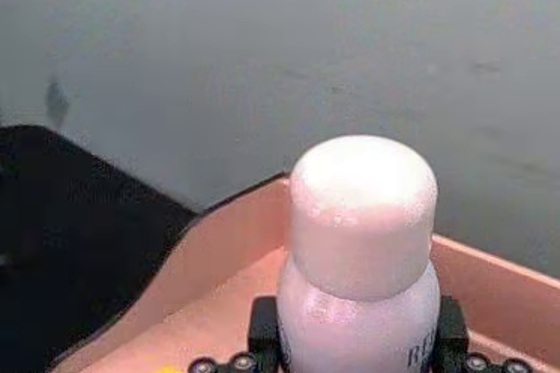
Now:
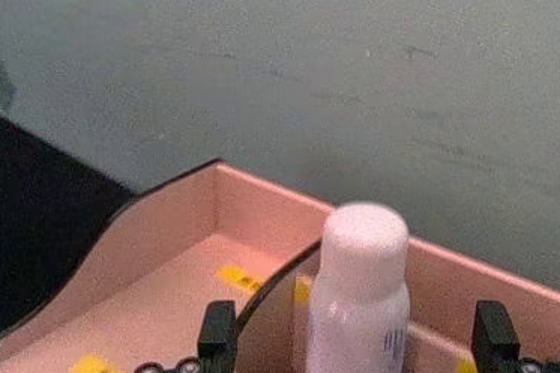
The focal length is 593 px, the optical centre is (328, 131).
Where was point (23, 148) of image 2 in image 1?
[76, 162]
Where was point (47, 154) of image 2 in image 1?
[100, 168]
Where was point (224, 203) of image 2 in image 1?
[288, 218]
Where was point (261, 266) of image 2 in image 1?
hidden
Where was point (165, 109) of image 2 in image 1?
[221, 124]
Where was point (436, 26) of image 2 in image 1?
[504, 41]
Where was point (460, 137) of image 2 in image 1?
[528, 153]
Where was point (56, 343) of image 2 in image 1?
[131, 355]
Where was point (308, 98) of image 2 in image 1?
[369, 113]
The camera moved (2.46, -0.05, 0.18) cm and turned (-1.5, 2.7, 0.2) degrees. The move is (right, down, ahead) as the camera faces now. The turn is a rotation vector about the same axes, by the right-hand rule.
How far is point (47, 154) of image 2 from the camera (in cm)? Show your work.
Match in image 1: (100, 168)
Lens distortion: small
Corrected for the turn = (100, 168) rotated by (1.5, -2.7, -0.2) degrees = (68, 154)
Parallax in x = 68 - 47 = 21 px
Pixels from centre = 68 - 328 = -260 px
Depth = (focal length × move right - pixels from centre × move ahead) / parallax = (593 × 2.46 - (-260) × 0.18) / 21 = (1458.78 - (-46.8)) / 21 = 1505.58 / 21 = 71.7 cm
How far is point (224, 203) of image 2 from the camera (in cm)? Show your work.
Match in image 1: (288, 218)
Lens distortion: small
Corrected for the turn = (288, 218) rotated by (1.5, -2.7, -0.2) degrees = (260, 203)
Parallax in x = 260 - 224 = 36 px
Pixels from centre = 260 - 328 = -68 px
Depth = (focal length × move right - pixels from centre × move ahead) / parallax = (593 × 2.46 - (-68) × 0.18) / 36 = (1458.78 - (-12.24)) / 36 = 1471.02 / 36 = 40.9 cm
